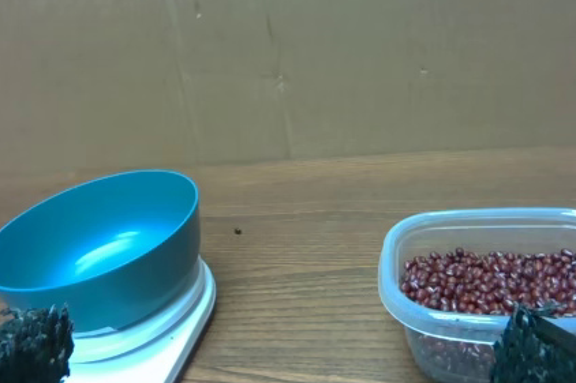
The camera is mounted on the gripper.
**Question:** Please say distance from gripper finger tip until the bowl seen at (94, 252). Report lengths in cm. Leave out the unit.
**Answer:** 36.3

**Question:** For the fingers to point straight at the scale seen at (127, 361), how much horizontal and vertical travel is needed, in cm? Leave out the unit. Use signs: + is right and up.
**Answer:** [-11.6, -18.3]

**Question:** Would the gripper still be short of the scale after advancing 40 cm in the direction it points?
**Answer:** no

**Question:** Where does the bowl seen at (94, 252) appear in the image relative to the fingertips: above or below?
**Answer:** above

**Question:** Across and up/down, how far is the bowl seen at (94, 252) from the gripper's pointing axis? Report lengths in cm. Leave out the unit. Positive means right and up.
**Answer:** [-18.2, -16.8]

